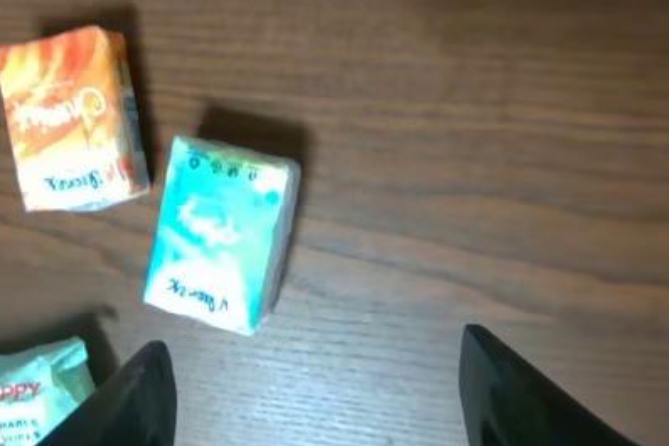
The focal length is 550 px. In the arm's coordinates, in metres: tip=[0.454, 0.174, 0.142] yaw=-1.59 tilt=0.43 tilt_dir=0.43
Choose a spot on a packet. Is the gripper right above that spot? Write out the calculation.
Packet: pixel (63, 73)
Spot straight below the gripper: (370, 247)
Gap right in the picture ≈ -0.125 m
Gap up in the picture ≈ 0.074 m
Picture right, in the arm's axes = (cos(yaw), sin(yaw)) = (cos(-1.59), sin(-1.59)) = (-0.019, -1.000)
Picture up, in the arm's axes = (-sin(yaw), cos(yaw)) = (1.000, -0.019)
Move = gap right * picture right + gap up * picture up = -0.125 * (-0.019, -1.000) + 0.074 * (1.000, -0.019) = (0.076, 0.124) m
Target = tip + move = (0.454, 0.174) + (0.076, 0.124) = (0.530, 0.298) m
Length of the move = sqrt(0.076^2 + 0.124^2) = 0.145 m
Lined up (within 0.02 m)? 0.145 >= 0.02, so no
